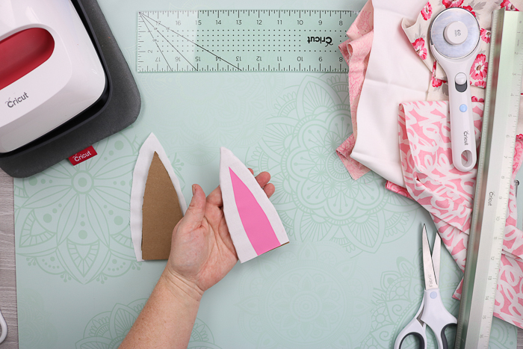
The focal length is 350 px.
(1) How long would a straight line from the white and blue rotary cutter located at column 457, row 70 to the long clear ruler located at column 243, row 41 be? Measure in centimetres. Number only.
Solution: 25.8
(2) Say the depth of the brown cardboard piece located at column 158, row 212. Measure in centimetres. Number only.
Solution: 44.3
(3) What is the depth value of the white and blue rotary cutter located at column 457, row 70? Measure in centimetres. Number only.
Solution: 41.3
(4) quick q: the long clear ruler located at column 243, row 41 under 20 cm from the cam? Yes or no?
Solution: No
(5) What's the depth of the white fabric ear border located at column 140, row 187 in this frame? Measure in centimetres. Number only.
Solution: 45.1
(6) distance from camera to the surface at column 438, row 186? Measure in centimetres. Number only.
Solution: 42.0
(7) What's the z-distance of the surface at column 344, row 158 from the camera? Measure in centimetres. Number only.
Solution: 44.4
